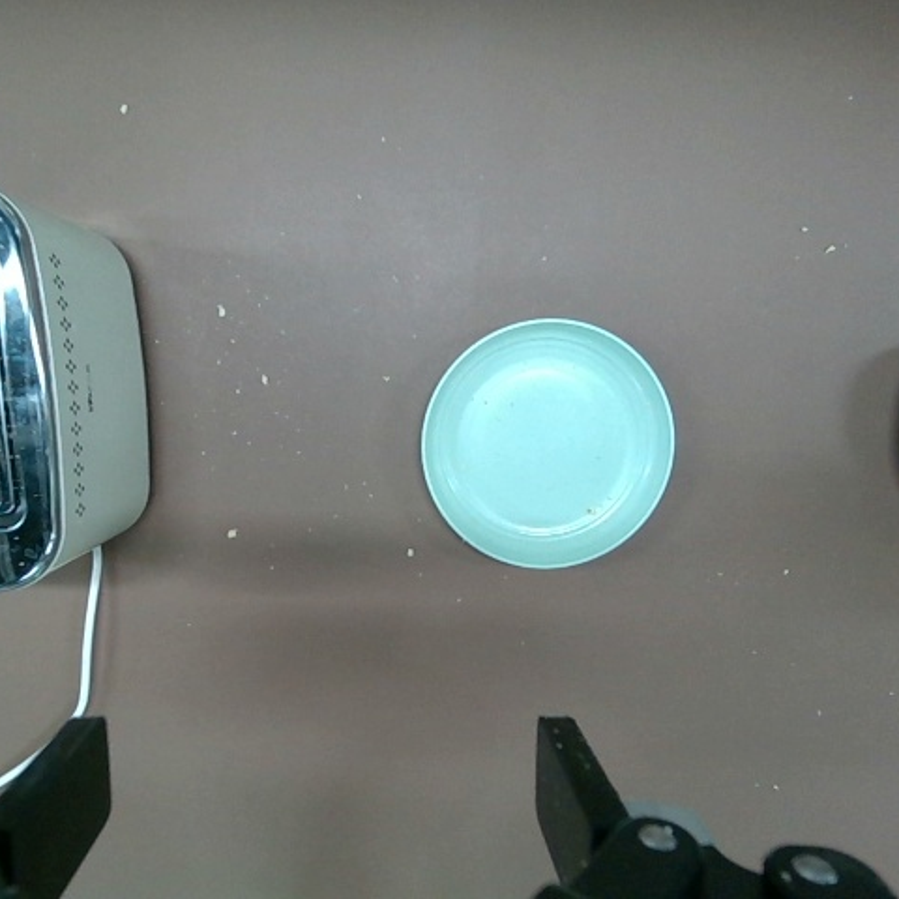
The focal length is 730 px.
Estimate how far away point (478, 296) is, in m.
0.582
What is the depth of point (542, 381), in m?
0.580
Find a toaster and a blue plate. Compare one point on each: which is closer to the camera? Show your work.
Toaster: at (10, 304), depth ≈ 41.8 cm
Blue plate: at (549, 420), depth ≈ 58.5 cm
Comparison: 41.8 < 58.5
Answer: toaster
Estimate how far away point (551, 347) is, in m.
0.574
